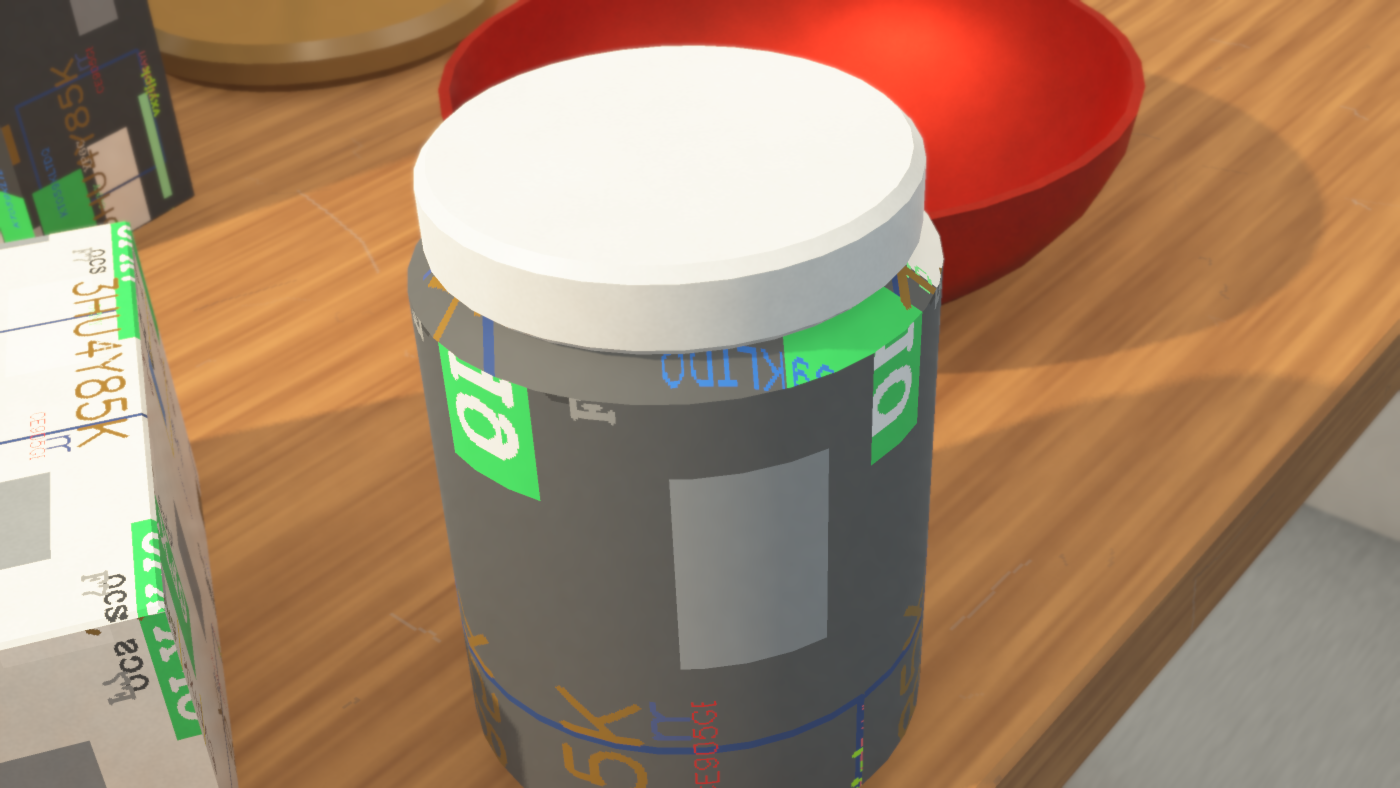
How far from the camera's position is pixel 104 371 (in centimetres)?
30.0

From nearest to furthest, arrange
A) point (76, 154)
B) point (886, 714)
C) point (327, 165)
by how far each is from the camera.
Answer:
point (886, 714) → point (76, 154) → point (327, 165)

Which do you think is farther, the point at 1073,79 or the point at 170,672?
the point at 1073,79

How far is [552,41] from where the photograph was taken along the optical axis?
494 millimetres

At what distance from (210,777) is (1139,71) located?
0.29m

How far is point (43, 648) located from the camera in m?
0.24

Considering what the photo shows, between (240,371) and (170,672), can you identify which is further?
(240,371)

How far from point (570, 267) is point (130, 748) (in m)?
0.11

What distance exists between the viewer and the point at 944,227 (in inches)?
14.49

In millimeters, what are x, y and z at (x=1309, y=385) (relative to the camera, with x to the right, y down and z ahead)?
(152, -2, 404)

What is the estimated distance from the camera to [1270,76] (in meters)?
0.55

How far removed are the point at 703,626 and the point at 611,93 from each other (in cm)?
9.1

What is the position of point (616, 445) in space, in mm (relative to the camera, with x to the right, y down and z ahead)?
(-12, 8, 237)

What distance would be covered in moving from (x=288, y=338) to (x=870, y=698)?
0.726 feet

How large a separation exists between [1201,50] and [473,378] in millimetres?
411

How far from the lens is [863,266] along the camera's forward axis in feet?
0.78

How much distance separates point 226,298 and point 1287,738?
38.67 inches

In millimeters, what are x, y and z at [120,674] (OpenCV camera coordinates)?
(-90, 43, 250)

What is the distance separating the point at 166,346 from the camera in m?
0.44

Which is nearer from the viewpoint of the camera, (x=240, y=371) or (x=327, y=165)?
(x=240, y=371)

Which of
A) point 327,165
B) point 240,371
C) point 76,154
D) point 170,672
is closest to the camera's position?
point 170,672

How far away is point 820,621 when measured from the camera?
264 mm

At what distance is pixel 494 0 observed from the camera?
61.7 cm
